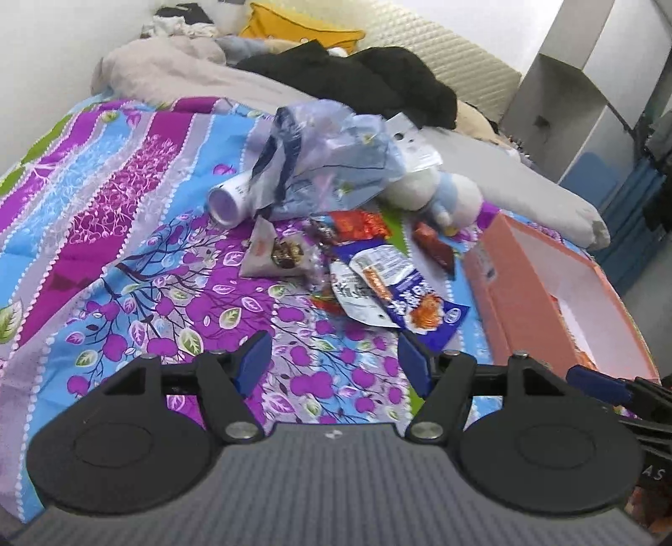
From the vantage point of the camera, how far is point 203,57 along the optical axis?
0.667m

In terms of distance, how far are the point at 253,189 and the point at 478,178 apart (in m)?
0.601

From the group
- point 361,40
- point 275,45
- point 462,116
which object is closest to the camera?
point 275,45

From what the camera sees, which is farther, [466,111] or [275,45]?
[466,111]

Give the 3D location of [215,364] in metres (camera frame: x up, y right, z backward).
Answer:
(-0.031, -0.037, -0.089)

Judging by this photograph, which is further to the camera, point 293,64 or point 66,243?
point 293,64

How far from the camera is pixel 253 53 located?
2.708 feet

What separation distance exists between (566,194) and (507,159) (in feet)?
1.043

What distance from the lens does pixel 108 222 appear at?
297mm

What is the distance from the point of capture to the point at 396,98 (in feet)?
2.619

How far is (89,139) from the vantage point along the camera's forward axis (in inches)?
15.66

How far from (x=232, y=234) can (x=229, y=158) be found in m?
0.172

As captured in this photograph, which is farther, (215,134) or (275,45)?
(275,45)

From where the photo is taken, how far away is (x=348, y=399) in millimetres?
267

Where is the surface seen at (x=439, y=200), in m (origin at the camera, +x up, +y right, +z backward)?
(0.108, 0.180, -0.522)

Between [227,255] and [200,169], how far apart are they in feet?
0.599

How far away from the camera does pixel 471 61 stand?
61.53 inches

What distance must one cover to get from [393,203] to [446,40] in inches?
66.47

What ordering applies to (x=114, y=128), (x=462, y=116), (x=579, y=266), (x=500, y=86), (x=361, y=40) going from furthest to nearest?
1. (x=500, y=86)
2. (x=361, y=40)
3. (x=462, y=116)
4. (x=579, y=266)
5. (x=114, y=128)

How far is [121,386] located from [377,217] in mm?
449

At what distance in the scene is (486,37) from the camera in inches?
58.62

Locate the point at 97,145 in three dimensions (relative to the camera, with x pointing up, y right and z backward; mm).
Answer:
(200, -411, -396)

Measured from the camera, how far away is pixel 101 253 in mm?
272
